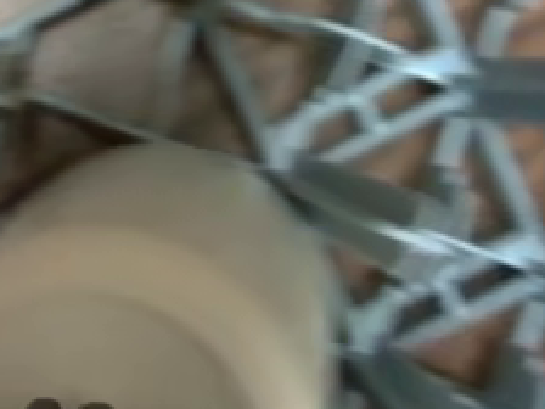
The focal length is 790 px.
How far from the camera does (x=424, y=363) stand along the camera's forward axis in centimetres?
23.0

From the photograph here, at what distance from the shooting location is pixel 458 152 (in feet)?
0.702

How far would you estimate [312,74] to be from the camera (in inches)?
8.22

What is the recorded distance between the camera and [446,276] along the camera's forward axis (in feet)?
0.721

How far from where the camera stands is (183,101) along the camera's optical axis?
204 mm

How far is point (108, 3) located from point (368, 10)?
0.064m

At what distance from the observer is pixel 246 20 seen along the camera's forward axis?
200 millimetres

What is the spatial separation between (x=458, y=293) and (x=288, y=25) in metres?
0.082

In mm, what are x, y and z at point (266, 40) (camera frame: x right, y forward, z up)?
(-2, 208, 42)

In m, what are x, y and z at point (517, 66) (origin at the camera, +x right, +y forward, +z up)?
(0.053, 0.194, 0.031)

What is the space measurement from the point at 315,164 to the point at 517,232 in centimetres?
6.3

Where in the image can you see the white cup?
(125, 305)

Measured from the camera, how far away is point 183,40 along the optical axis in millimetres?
198

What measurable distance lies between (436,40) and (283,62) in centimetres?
3.7

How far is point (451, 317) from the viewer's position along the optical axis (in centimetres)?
22.0
